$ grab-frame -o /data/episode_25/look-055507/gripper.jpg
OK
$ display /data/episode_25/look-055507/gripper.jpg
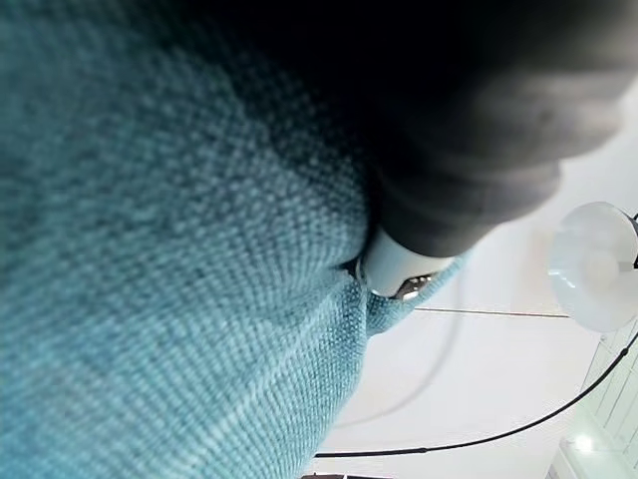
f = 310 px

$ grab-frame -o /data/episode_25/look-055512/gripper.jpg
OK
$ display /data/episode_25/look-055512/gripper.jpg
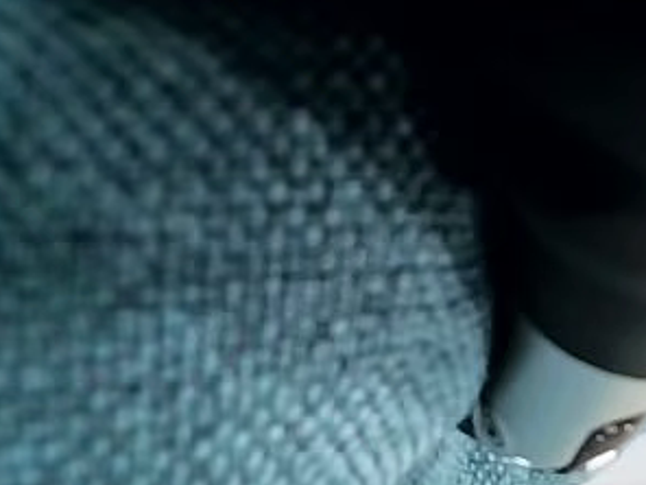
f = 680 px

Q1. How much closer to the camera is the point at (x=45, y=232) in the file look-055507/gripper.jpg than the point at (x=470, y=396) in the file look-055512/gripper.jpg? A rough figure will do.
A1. 3 cm

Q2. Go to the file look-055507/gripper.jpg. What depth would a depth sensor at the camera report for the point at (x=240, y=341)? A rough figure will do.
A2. About 8 cm

